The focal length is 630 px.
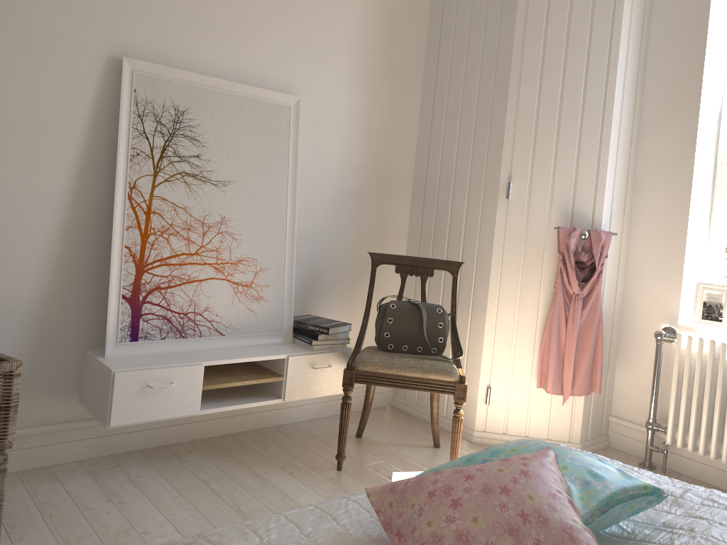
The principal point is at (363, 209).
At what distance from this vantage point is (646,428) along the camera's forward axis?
3113 mm

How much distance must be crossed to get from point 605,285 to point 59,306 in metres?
2.49

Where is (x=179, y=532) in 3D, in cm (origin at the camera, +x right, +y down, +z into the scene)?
(-60, 105, 203)

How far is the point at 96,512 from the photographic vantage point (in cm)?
210

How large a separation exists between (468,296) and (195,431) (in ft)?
4.79

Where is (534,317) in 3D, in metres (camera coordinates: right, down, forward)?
(0.85, 0.54, 3.11)

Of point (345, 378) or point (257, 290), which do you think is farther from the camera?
point (257, 290)

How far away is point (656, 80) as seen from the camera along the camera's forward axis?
10.6ft

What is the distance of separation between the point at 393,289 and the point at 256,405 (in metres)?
1.17

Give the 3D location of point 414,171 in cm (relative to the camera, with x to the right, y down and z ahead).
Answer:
(29, -22, 359)

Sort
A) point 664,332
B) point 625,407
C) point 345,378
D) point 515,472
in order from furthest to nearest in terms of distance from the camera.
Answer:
point 625,407, point 664,332, point 345,378, point 515,472

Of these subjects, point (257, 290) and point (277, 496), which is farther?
point (257, 290)

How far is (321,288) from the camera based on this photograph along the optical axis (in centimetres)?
322

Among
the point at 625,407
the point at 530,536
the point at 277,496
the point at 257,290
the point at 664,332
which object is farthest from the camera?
the point at 625,407

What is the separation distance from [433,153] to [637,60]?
1146 millimetres

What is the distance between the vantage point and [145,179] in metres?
2.51

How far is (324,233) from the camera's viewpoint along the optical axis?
10.5ft

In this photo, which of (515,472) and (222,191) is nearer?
(515,472)

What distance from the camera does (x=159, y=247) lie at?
8.31 feet

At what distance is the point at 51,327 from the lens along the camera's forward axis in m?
2.39

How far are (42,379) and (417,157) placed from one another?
7.08 feet

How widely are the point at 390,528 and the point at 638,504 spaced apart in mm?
533

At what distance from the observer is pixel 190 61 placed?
8.79 feet
